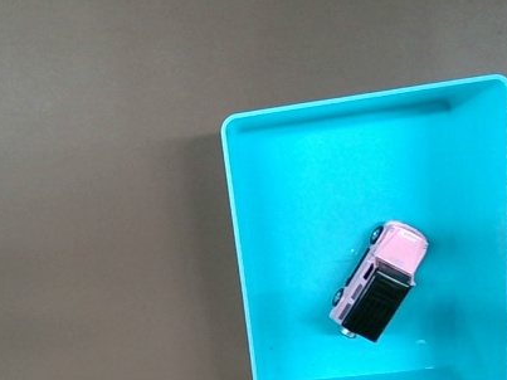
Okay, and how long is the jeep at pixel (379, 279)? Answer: Roughly 12.9cm.
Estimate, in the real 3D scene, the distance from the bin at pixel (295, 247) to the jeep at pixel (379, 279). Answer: They're about 9.9cm apart.
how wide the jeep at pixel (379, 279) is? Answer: Probably around 5.8cm.
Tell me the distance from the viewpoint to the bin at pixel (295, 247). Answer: 54.6cm, roughly.
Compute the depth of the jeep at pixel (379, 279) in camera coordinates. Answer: Roughly 48.9cm.
